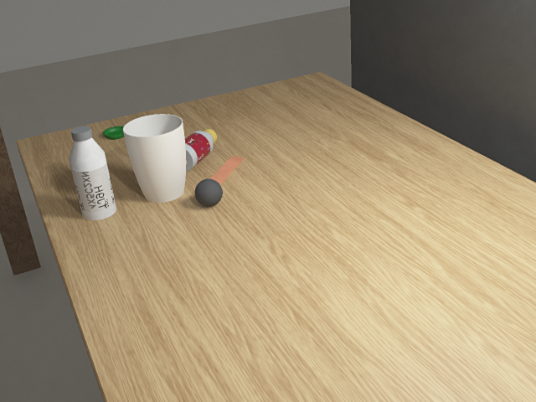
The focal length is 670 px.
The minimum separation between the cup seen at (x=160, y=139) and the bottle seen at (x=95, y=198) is 3.8 cm.
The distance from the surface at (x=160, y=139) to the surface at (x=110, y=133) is 38.0 cm.
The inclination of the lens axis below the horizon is 29 deg.
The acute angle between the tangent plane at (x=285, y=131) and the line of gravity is 90 deg.
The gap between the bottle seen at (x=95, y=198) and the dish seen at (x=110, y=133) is 26.9 cm.
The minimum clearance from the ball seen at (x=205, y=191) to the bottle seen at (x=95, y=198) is 13.3 cm.
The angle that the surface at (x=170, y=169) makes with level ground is 84 deg.
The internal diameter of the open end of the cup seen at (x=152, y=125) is 9.3 cm.
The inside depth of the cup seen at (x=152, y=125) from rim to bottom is 12.0 cm.
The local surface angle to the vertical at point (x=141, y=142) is 1 deg.
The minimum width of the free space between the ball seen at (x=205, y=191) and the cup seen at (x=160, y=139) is 3.6 cm.
